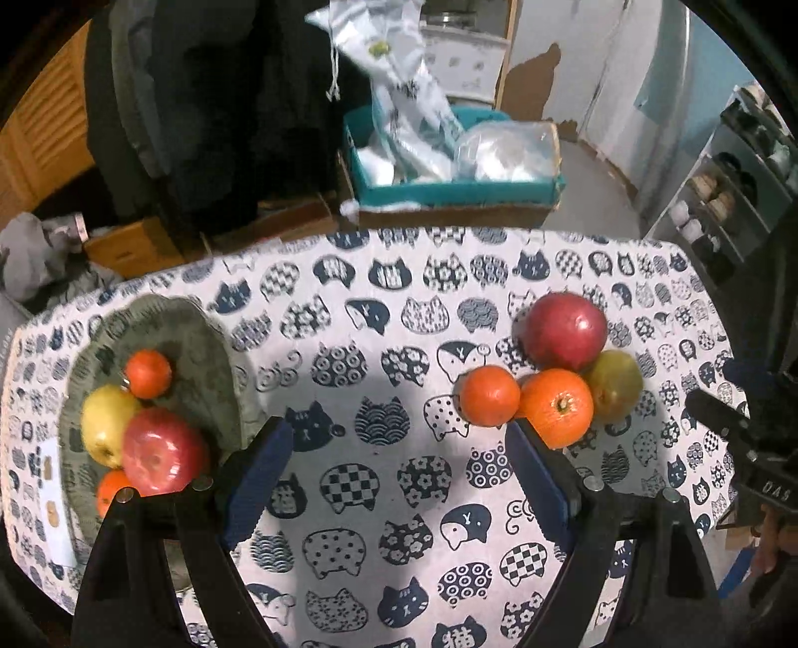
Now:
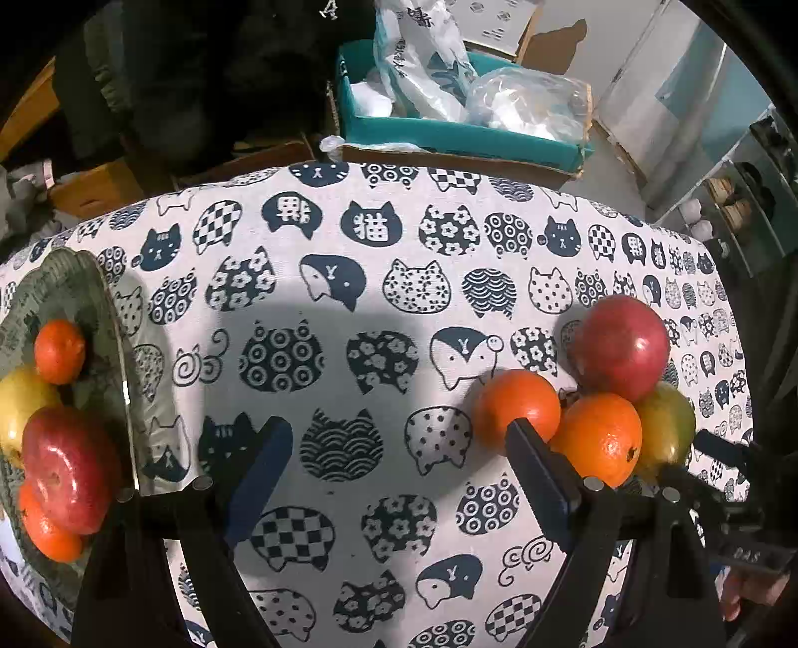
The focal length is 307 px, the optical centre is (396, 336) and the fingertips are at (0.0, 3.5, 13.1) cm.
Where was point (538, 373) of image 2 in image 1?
[518, 368]
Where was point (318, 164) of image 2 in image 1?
[346, 232]
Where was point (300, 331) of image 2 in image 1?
[351, 348]
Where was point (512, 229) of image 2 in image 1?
[492, 266]
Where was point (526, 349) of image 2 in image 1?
[509, 352]
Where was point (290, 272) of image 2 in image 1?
[339, 312]
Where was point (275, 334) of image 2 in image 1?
[334, 351]
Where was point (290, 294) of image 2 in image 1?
[341, 326]
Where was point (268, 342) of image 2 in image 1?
[330, 356]
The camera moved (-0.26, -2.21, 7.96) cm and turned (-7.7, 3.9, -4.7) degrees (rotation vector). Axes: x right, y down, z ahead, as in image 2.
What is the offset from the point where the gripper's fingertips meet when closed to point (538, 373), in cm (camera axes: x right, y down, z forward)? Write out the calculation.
Match in image 1: (518, 368)
Lens distortion: small
With the camera's turn undone = (518, 368) rotated by (7.7, -3.9, 4.7) degrees = (492, 335)
Disparity in x = 492 - 538 = -46 px
Pixels from centre = 492 - 396 = 96 px
Depth = (focal length * move right - pixels from centre * move ahead) / disparity = (307 * (-0.26) - 96 * 7.96) / (-46) = (-79.82 - 764.16) / (-46) = -843.98 / (-46) = 18.3 cm
Right of the camera: about 9.2 cm
Down from the camera: about 2.4 cm
Offset = (right, down, depth) - fingertips = (9.2, 2.4, 18.3) - (0.0, 3.5, 13.1) = (9.2, -1.1, 5.2) cm
Between the fingers? no
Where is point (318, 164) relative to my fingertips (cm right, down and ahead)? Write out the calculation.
Match in image 1: (346, 232)
Lens distortion: too large to triangulate
Depth by eye: about 18.1 cm
Right of the camera: about -5.3 cm
Down from the camera: about -11.8 cm
Offset = (right, down, depth) - fingertips = (-5.3, -11.8, 18.1) - (0.0, 3.5, 13.1) = (-5.3, -15.3, 5.0) cm
Between the fingers? no
